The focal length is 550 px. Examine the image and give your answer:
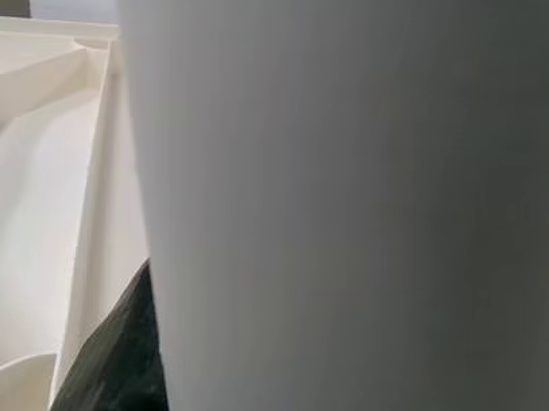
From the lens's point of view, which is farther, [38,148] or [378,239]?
[38,148]

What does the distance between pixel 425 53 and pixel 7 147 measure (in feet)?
1.11

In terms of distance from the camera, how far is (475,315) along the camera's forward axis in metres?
0.05

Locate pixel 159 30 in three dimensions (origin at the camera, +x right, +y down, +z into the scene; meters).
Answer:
(-0.010, -0.016, 0.049)

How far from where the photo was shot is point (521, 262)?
4.9 cm

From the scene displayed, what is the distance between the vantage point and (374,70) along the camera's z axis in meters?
0.04

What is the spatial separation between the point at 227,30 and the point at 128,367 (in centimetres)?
4.0

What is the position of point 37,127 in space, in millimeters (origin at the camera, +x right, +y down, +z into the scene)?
(-156, -52, 360)

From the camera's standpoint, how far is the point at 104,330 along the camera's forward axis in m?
0.07

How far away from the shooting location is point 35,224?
0.854 feet

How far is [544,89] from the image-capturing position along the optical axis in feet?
0.14

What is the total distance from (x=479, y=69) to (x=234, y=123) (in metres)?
0.02

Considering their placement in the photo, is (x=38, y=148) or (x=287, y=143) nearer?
(x=287, y=143)

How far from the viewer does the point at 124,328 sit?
67 millimetres

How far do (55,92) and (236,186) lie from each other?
0.40m

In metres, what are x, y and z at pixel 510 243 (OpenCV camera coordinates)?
(0.021, 0.003, 0.048)

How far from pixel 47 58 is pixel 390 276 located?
435mm

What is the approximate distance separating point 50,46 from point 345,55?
17.71 inches

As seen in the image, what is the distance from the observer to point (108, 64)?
0.42m

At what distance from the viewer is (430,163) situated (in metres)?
0.04

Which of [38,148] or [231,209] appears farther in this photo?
[38,148]
